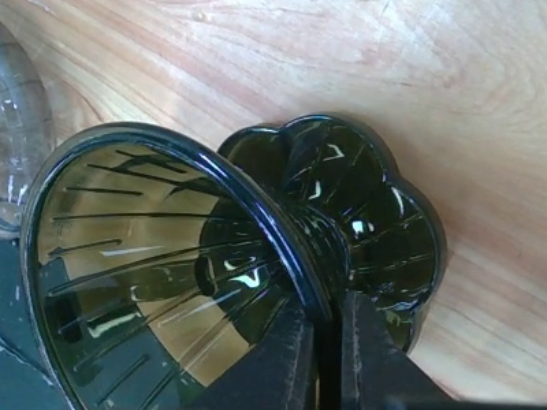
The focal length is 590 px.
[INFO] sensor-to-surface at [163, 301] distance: 189 mm
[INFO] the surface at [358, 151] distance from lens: 184 mm
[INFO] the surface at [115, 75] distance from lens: 247 mm
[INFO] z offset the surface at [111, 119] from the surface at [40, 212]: 92 mm
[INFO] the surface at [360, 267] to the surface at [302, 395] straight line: 101 mm
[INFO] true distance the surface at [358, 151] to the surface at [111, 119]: 120 mm
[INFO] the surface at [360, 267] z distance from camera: 181 mm
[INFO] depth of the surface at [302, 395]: 83 mm
